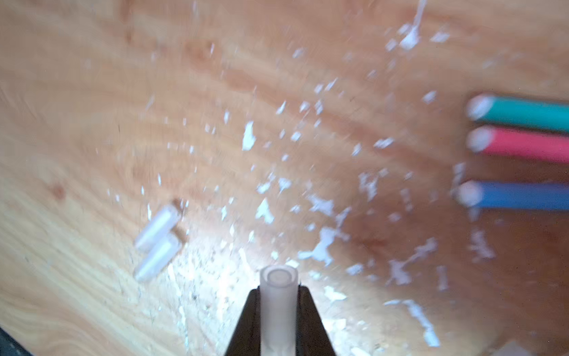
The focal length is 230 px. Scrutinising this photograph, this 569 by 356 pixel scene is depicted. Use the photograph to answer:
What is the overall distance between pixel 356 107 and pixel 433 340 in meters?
0.158

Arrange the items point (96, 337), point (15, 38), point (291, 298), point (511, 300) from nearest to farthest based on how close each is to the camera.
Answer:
point (291, 298) < point (511, 300) < point (96, 337) < point (15, 38)

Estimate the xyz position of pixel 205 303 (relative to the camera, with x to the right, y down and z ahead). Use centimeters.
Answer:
(-6.0, 8.9, 17.6)

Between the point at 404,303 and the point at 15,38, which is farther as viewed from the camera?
the point at 15,38

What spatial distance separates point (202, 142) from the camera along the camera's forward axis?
0.184 meters

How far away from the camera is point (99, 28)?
0.203 m

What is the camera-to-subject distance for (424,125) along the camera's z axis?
166mm

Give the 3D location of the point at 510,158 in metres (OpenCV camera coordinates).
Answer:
(0.154, -0.012, 0.159)

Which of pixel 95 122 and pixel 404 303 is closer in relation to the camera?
pixel 404 303

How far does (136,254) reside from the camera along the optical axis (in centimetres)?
18.5

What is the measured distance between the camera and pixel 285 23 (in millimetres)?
183

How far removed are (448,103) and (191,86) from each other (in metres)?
0.200

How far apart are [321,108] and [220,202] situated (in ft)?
0.342

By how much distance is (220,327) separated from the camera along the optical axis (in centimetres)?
17.3

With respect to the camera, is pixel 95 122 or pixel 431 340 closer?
pixel 431 340

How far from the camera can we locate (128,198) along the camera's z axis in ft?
0.619

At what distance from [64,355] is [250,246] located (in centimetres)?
17.6

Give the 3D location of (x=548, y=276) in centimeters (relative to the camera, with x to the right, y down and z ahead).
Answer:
(16.8, 5.9, 15.2)

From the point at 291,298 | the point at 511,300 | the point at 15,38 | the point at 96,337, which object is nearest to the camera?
the point at 291,298

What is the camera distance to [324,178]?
0.172m

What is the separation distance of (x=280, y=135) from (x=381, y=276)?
120 millimetres

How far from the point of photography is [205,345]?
17.4cm

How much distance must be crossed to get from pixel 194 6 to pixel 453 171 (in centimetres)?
24.2
